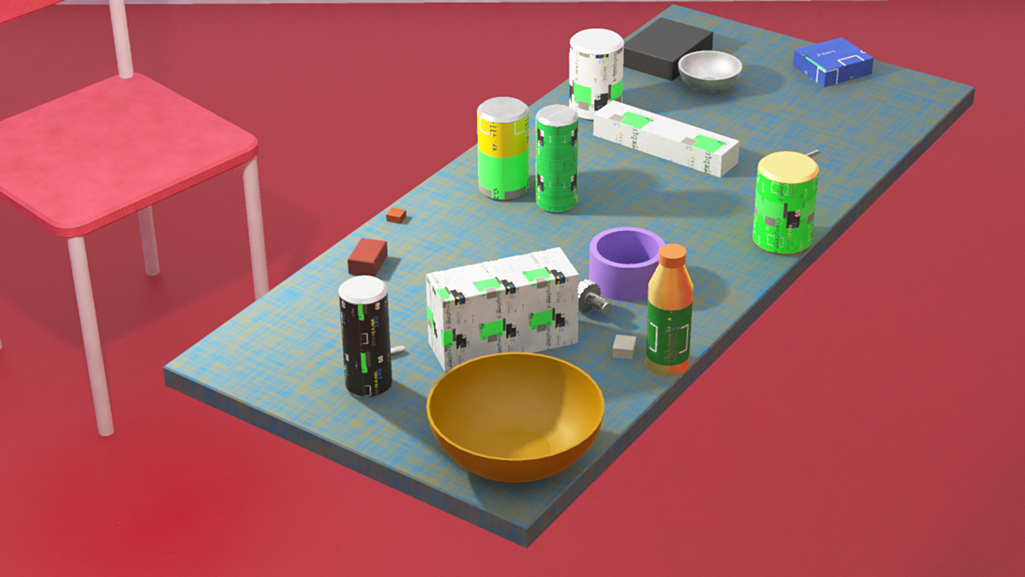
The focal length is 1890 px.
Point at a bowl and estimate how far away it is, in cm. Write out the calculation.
Location: (709, 71)
Opposite edges: (680, 72), (740, 72)
Size in the image = 740 − 680 = 60 px
Physical size ≈ 8.6 cm
Distance = focal length × physical size / size in the image = 1890 × 8.6 / 60 = 270.9 cm
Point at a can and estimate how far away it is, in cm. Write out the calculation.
Location: (365, 336)
Opposite edges: (362, 275), (370, 397)
Size in the image = √((370 − 362)² + (397 − 275)²) = 122 px
Physical size ≈ 14.0 cm
Distance = focal length × physical size / size in the image = 1890 × 14.0 / 122 = 216.9 cm
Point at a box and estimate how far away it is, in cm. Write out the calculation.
Location: (503, 307)
Opposite edges: (427, 324), (578, 294)
Size in the image = √((578 − 427)² + (324 − 294)²) = 154 px
Physical size ≈ 17.5 cm
Distance = focal length × physical size / size in the image = 1890 × 17.5 / 154 = 214.8 cm
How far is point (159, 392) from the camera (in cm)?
360.0
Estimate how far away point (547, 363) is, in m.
2.064
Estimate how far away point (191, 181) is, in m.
3.380
